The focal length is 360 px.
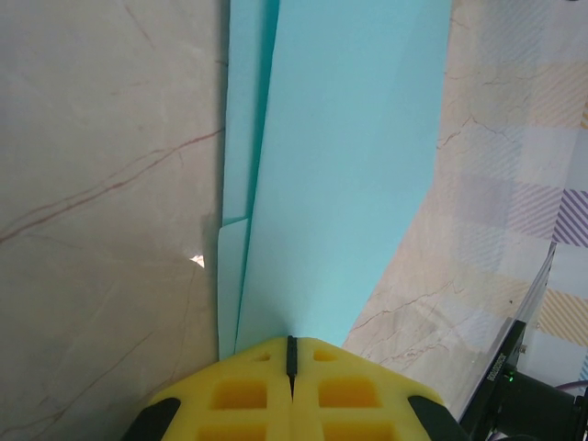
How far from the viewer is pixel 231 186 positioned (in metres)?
0.069

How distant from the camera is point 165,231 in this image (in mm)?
61

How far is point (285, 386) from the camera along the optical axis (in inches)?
2.58

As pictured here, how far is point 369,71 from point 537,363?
76.6 centimetres

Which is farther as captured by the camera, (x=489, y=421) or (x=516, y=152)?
(x=489, y=421)

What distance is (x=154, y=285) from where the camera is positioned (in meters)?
0.062

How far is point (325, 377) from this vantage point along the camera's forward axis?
0.226 ft

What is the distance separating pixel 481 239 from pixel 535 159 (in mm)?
117

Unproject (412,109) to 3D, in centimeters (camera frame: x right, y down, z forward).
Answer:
(3.9, -3.5, 11.3)

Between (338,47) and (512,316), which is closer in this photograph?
(338,47)

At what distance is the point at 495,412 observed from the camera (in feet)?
1.125

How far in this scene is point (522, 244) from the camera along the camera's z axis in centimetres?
33.3

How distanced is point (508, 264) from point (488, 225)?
0.107 meters

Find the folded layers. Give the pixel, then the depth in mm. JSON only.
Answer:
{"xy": [340, 165], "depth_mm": 92}

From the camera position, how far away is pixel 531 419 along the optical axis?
329mm

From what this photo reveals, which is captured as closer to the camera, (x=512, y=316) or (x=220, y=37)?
(x=220, y=37)

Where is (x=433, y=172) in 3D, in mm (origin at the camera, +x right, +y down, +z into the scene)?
(56, -19, 140)
